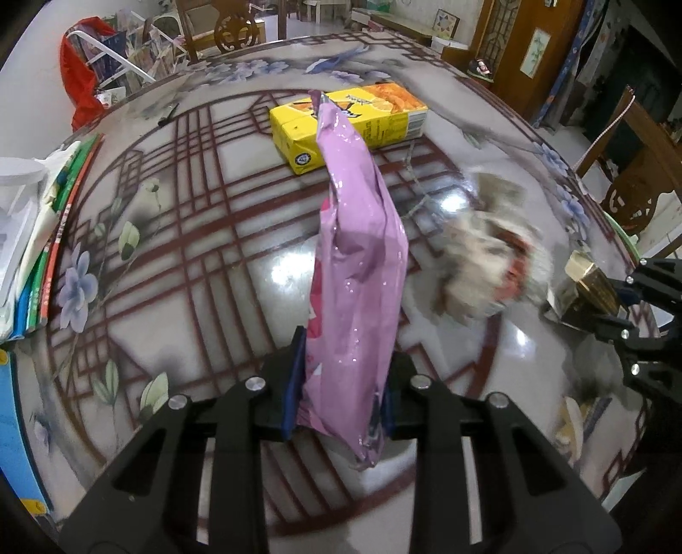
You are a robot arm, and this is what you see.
Need to know the nearer one: the pink foil wrapper near (358, 264) or point (453, 119). Tell me briefly. -> The pink foil wrapper near (358, 264) is the nearer one.
which is nearer, the round painted table near (179, 238) or point (232, 329)
Tell me briefly. -> I'd say point (232, 329).
How far is the round painted table near (179, 238) to the pink foil wrapper near (358, 264)? Round it. Tell me briefly. -> approx 0.16 metres
Based on this photo, what's the distance between the yellow juice carton near (389, 117) and point (394, 308)? Round it. Tell me briefly. -> That's roughly 0.17 metres.
